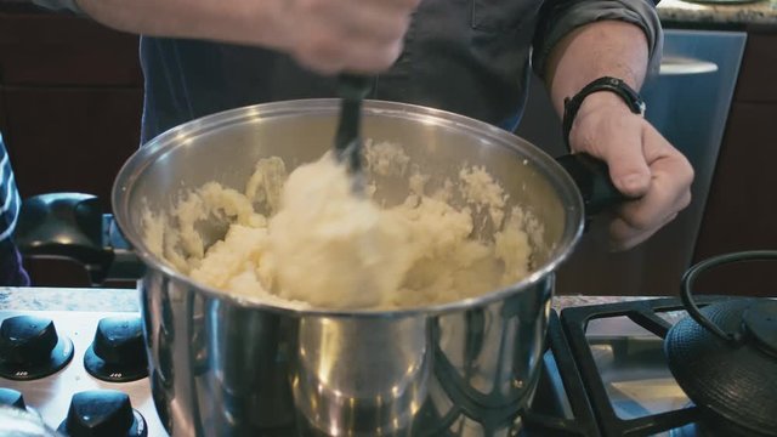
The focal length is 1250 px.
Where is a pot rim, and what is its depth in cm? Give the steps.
Location: (330, 106)
Endpoints: (115, 182), (582, 208)
Size in the image = sqrt((582 - 115)^2 + (208 - 182)^2) = 468 px
Physical size ≈ 31.1 cm
Distance from the camera = focal length * physical size / size in the image = 1250 * 31.1 / 468 = 83.1 cm
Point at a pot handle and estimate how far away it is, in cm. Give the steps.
Location: (75, 236)
Endpoints: (21, 209), (143, 267)
Size in the image = sqrt((143 - 21)^2 + (267 - 209)^2) = 135 px
Physical size ≈ 8.1 cm
Distance from the camera = focal length * physical size / size in the image = 1250 * 8.1 / 135 = 75.0 cm
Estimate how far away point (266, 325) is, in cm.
68.6
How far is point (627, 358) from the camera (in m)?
0.893
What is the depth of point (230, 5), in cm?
86.0
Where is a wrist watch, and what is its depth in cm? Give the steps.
Location: (596, 88)
Endpoints: (563, 113), (633, 89)
Size in the image = sqrt((633 - 563)^2 + (113 - 89)^2) = 74 px
Physical size ≈ 5.6 cm
Distance from the camera = focal length * physical size / size in the image = 1250 * 5.6 / 74 = 94.6 cm
